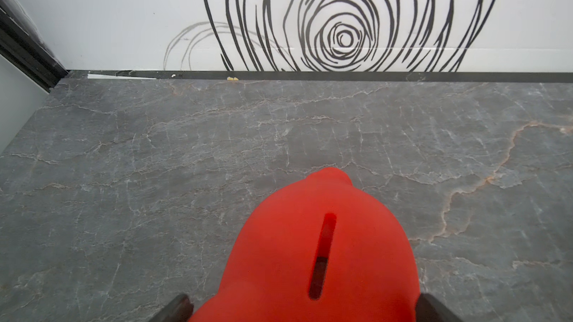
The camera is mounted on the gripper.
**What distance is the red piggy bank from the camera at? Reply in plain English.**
That's 8.7 centimetres.

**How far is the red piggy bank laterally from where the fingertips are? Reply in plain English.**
Estimate: 0.3 centimetres to the right.

